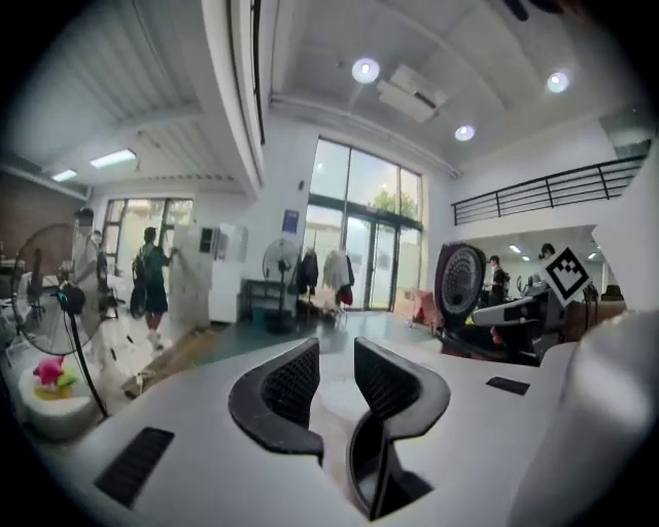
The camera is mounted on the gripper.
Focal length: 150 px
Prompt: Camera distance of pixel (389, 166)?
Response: Looks like 4.14m.

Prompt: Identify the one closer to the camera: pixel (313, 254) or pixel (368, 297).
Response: It's pixel (313, 254).

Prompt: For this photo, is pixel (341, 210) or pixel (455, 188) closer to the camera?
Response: Pixel (341, 210), I think.

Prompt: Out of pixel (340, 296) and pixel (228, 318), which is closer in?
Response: Pretty sure it's pixel (228, 318).

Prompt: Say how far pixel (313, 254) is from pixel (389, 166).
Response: Looks like 3.66m.

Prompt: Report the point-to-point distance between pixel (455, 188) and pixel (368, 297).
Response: Close to 4.83m.

